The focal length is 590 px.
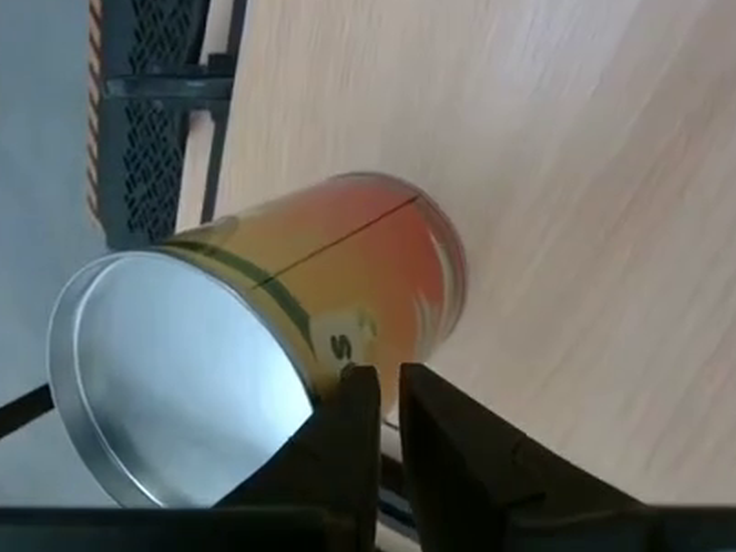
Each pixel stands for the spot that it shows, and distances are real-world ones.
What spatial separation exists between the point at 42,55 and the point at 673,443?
1640 millimetres

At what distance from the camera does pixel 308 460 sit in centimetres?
6.8

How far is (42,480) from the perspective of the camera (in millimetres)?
1939

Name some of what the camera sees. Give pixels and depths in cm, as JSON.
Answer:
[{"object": "orange can", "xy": [288, 345], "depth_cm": 10.1}]

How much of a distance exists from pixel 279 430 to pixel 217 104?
148mm

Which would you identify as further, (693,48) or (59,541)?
(693,48)

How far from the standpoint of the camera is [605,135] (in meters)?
0.162

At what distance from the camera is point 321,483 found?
62 mm

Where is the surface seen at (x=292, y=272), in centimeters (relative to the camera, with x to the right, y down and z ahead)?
(-1.5, -0.1, 11.4)

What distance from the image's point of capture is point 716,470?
0.578 ft

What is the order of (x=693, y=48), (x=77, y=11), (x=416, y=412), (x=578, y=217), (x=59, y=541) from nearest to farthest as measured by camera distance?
(x=59, y=541) → (x=416, y=412) → (x=693, y=48) → (x=578, y=217) → (x=77, y=11)

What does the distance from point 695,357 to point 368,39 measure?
13.1cm

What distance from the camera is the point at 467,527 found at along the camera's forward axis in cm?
6.8

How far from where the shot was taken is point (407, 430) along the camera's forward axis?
9.3 cm

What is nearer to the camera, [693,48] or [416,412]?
[416,412]

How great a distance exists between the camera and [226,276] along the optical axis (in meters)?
0.103

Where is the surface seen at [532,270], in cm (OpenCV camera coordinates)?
(4.9, -0.2, 18.0)
